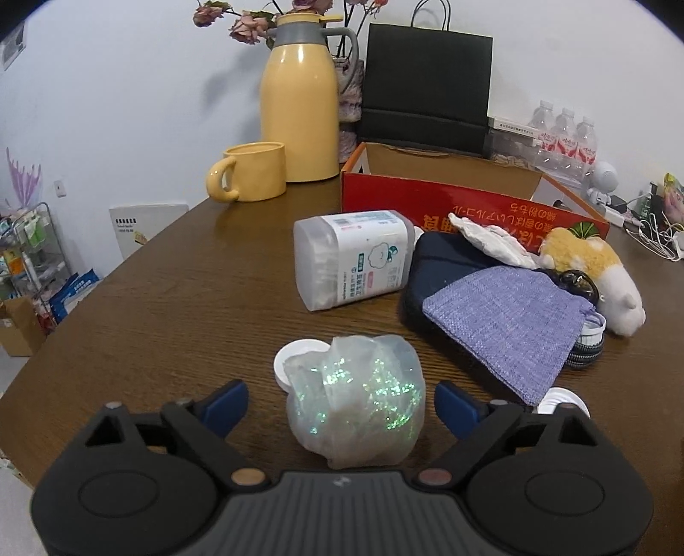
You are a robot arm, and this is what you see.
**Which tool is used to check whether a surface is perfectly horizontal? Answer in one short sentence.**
A spirit level is used to check whether a surface is horizontal.

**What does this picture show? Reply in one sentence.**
A gripper reaches toward a shiny, translucent item on a brown wooden table that also holds a yellow mug, a pitcher, a plastic container and a red box.

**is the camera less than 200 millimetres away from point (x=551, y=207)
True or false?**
False.

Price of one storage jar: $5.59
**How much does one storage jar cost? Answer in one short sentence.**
One storage jar costs $5.59.

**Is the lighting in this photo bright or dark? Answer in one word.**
Bright

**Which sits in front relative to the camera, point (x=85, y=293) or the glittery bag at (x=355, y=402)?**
The glittery bag at (x=355, y=402).

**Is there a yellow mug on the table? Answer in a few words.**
Yes, there is.

